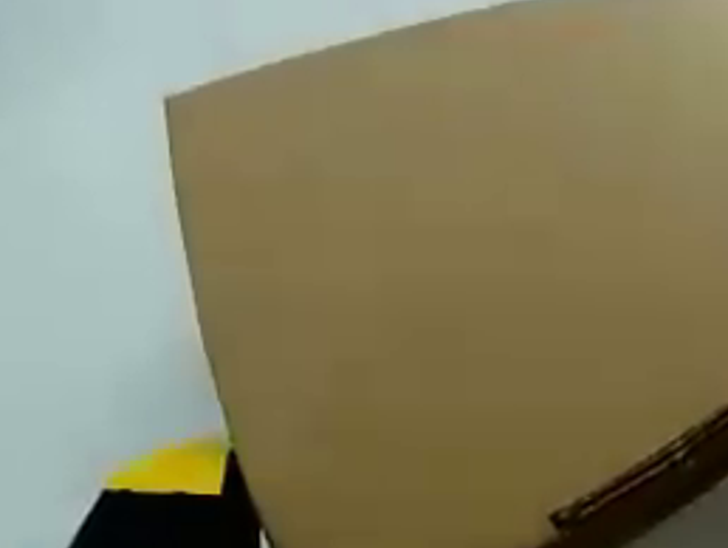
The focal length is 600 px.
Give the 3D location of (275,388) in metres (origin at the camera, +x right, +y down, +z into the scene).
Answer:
(-0.016, 0.020, 0.104)

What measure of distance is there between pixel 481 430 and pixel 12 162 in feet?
1.213

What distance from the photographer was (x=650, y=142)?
13.1 cm

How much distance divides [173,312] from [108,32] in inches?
13.36

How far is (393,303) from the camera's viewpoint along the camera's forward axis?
113mm

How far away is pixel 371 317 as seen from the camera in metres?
0.111

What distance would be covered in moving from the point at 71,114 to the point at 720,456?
412 mm

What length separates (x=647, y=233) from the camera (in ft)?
0.372

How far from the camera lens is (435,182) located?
13.2 centimetres

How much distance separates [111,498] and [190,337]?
0.143m

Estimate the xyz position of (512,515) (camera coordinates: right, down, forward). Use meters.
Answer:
(0.020, 0.037, 0.083)

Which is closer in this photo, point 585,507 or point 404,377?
point 585,507

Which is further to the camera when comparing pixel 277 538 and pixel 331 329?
pixel 331 329

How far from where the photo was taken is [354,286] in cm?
11.7

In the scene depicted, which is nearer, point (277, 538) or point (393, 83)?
point (277, 538)

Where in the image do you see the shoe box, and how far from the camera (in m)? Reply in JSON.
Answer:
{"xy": [585, 235], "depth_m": 0.116}

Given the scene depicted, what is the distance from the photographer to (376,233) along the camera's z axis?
0.410ft

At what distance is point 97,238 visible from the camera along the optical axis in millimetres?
281
